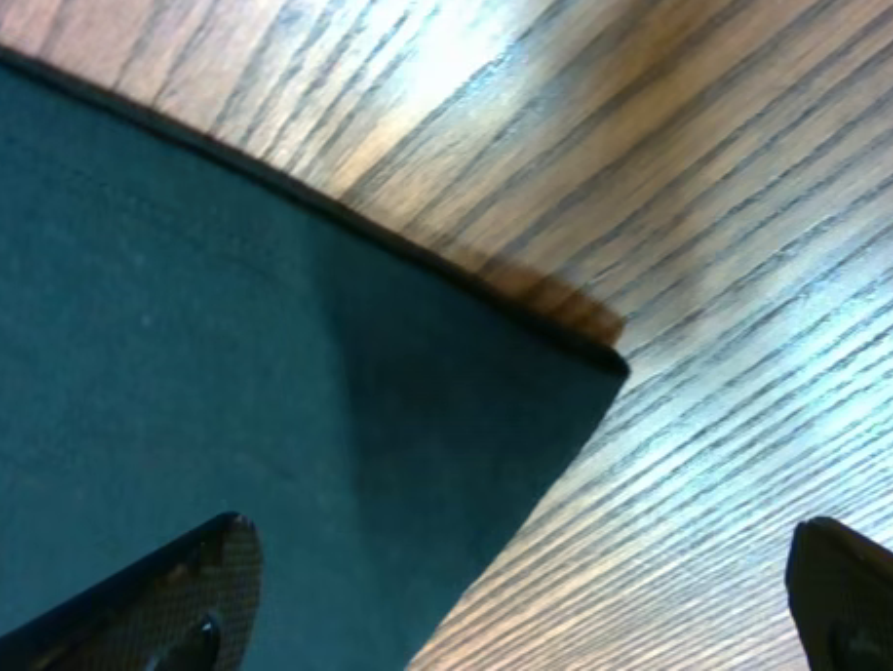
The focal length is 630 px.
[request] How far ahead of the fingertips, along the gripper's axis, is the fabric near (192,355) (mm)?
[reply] It's 51 millimeters.
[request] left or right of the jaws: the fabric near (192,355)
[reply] I'd say left.
